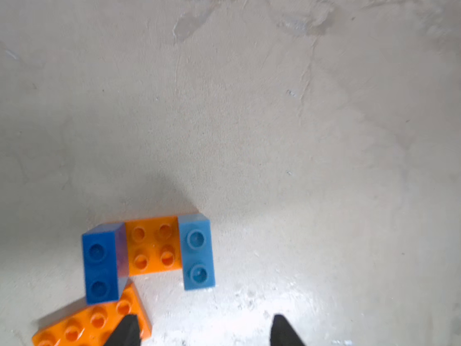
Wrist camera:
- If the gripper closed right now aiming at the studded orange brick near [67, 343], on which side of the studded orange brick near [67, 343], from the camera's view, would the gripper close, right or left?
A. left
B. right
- B
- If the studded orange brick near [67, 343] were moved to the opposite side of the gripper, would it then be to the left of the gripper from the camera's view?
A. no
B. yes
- A
